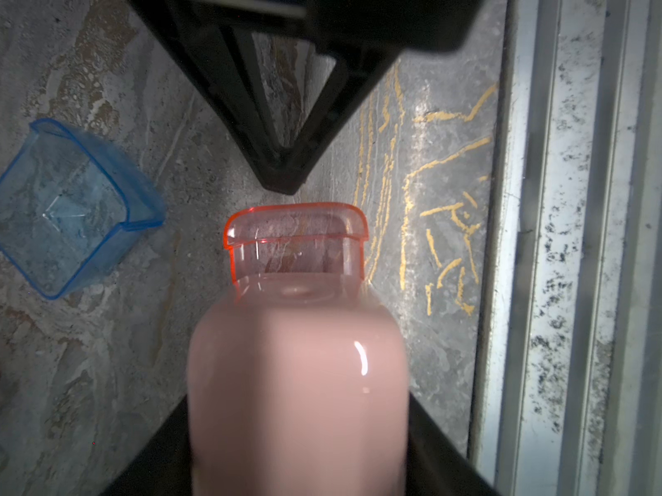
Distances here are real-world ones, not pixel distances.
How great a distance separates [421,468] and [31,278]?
0.620 feet

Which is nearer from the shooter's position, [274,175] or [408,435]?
[408,435]

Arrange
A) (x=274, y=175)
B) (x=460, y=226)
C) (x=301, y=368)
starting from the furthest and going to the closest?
(x=460, y=226), (x=274, y=175), (x=301, y=368)

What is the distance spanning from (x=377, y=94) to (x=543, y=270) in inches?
4.40

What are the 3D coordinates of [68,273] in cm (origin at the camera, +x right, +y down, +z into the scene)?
(-13.6, 1.2, 13.0)

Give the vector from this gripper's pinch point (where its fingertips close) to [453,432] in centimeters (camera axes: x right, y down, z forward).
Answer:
(7.1, 4.1, 5.5)

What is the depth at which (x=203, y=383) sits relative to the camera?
64mm

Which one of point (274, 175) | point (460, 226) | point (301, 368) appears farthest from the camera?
point (460, 226)

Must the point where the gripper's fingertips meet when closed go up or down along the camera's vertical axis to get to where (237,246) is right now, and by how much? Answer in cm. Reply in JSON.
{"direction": "up", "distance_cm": 4.7}

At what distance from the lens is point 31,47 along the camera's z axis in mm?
117

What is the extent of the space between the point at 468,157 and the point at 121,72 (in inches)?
6.81

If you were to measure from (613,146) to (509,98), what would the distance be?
0.052 m

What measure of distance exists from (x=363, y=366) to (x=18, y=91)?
19.8 cm

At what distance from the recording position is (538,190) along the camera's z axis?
143mm

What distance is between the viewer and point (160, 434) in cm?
7.0

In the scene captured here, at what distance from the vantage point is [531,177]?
0.142 m

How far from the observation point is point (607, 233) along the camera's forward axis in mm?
146

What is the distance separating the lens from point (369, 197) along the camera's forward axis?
13.7 centimetres

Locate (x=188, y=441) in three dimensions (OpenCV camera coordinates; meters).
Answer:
(-0.038, 0.048, 0.072)

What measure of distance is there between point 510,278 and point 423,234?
0.047 metres

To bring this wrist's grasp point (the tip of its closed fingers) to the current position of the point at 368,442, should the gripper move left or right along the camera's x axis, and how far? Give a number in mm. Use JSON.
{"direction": "right", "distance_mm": 19}

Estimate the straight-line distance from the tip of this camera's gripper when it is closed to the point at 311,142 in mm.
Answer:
84

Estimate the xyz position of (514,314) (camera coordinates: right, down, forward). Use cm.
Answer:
(8.8, 3.0, 14.7)

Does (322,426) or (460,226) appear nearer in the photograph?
(322,426)

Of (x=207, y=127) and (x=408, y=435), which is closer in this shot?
(x=408, y=435)

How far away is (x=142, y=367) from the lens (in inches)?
5.40

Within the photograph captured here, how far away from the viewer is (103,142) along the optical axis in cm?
12.3
